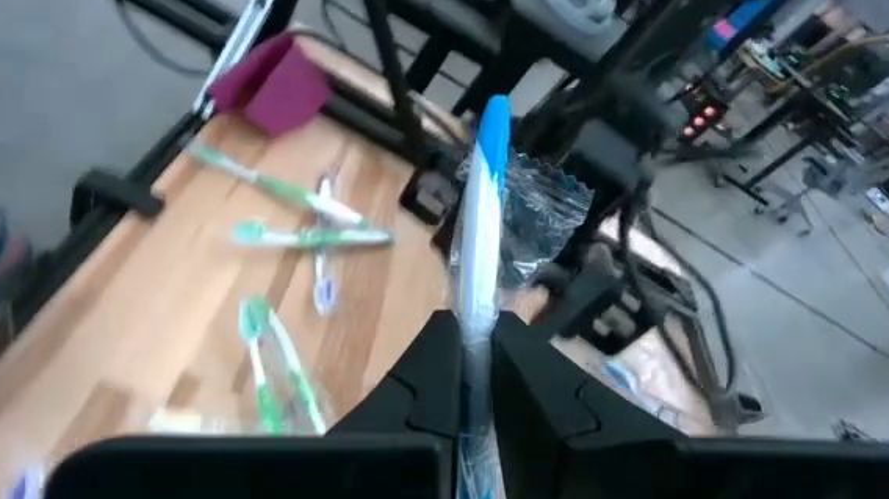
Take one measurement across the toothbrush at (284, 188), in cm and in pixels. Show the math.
True span ≈ 18.5 cm
Opposite edges: (190, 148), (367, 224)
Apparent span = √((367 − 190)² + (224 − 148)²) = 193 px
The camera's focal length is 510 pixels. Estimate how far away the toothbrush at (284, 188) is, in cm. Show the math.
Depth = focal length × true span ÷ apparent span = 510 × 18.5 ÷ 193 = 48.9 cm
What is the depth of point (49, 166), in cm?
134.8
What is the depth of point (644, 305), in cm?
32.2
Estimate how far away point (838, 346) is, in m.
3.751
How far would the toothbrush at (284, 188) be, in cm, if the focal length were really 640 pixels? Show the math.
Depth = focal length × true span ÷ apparent span = 640 × 18.5 ÷ 193 = 61.3 cm
